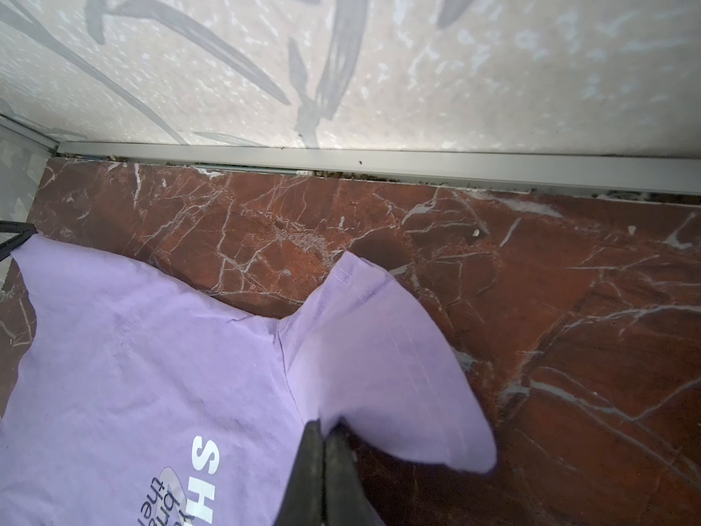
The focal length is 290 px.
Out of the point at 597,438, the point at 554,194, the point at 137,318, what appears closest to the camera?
the point at 597,438

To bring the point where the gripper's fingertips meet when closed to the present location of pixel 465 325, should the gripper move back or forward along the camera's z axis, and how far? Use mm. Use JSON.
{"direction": "forward", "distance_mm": 116}

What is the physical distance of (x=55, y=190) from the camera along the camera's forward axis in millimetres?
452

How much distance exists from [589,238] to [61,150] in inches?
30.34

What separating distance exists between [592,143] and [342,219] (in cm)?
17.6

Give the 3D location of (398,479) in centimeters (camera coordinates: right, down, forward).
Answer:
(3.1, 13.6, 20.3)

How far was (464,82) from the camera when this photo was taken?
193 millimetres

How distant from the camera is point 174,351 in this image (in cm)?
29.1

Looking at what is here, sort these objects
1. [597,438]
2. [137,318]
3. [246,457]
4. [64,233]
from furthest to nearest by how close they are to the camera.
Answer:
[64,233] > [137,318] > [246,457] > [597,438]

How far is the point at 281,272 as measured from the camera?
0.267 metres

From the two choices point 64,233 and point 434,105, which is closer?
point 434,105

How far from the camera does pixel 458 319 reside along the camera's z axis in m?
0.211

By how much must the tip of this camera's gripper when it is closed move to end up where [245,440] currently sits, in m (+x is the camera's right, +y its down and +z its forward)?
(-0.080, 0.091, 0.151)

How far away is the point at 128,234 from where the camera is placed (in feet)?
1.176

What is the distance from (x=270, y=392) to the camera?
0.246 meters

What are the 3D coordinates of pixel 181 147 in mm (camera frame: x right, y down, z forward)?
(-231, -147, 382)

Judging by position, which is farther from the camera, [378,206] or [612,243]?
[378,206]

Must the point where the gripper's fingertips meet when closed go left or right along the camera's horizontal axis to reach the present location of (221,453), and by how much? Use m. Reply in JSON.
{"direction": "left", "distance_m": 0.102}

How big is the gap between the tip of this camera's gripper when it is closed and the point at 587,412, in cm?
16.9

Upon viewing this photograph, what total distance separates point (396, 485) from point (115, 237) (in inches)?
16.43

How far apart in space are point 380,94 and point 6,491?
0.631 m

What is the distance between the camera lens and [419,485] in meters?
0.198

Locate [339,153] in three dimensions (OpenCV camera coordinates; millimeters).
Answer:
(-12, -101, 293)

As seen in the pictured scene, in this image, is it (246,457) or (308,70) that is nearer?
(308,70)

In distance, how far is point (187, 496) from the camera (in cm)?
25.2

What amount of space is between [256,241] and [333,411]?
206mm

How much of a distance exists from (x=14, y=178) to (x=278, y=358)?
663mm
